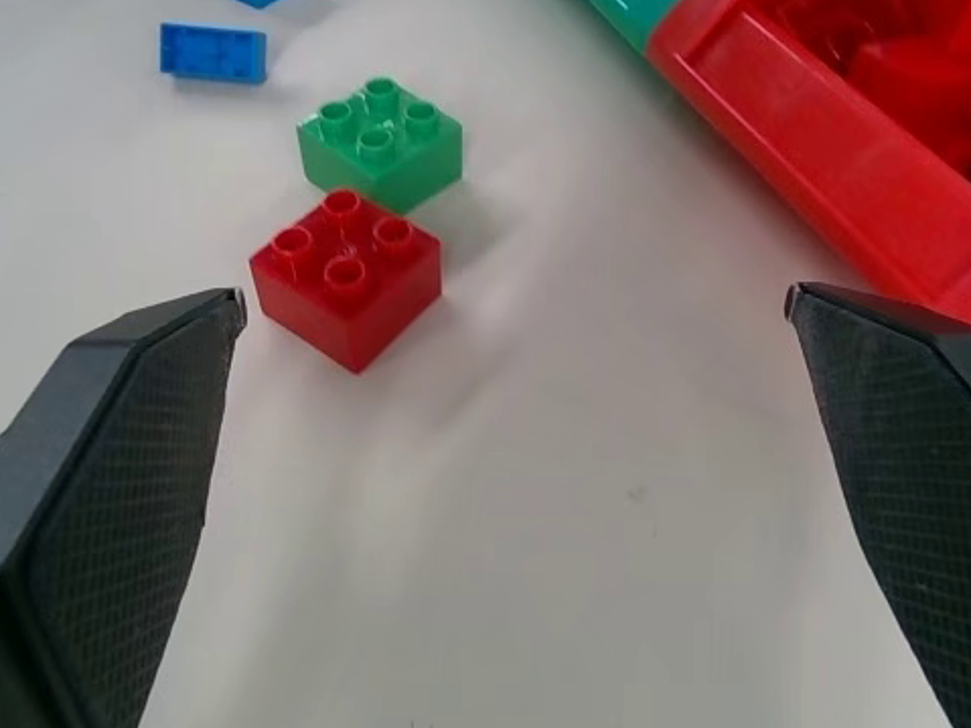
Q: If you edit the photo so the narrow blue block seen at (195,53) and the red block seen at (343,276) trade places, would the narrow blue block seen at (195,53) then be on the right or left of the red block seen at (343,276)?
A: right
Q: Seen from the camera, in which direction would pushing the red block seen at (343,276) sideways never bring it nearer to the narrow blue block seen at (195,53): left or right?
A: right
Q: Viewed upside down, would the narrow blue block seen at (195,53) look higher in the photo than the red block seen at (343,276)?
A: no
